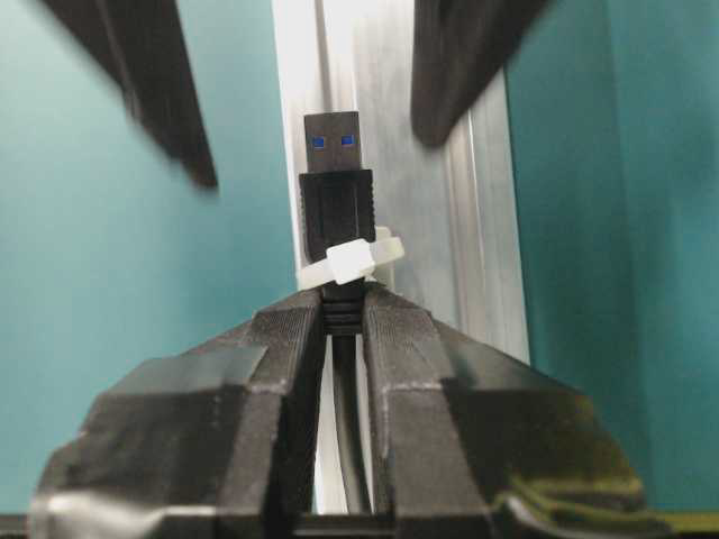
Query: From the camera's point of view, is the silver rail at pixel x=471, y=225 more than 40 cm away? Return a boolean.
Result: False
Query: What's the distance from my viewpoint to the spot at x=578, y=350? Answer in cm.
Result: 21.9 cm.
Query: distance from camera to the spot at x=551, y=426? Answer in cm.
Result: 8.1 cm.
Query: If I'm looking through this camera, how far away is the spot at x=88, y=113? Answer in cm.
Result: 20.7 cm.
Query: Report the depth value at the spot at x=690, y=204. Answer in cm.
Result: 22.2 cm.
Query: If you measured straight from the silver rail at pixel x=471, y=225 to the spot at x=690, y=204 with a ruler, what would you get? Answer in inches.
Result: 3.0 in.
